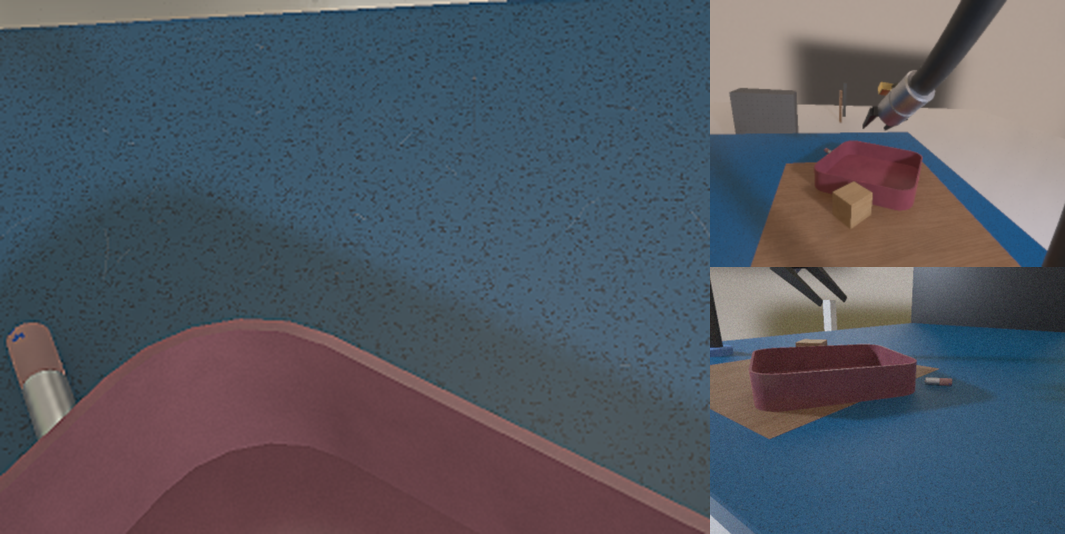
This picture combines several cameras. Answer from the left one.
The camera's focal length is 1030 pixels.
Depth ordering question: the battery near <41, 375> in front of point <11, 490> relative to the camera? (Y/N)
N.

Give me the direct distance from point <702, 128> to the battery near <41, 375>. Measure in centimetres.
About 25.3 cm.

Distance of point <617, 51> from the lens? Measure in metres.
About 0.429 m.

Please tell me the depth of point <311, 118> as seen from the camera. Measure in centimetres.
About 41.8 cm.

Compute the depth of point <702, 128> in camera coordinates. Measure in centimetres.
About 38.9 cm.

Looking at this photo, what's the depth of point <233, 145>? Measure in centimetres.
About 41.1 cm.

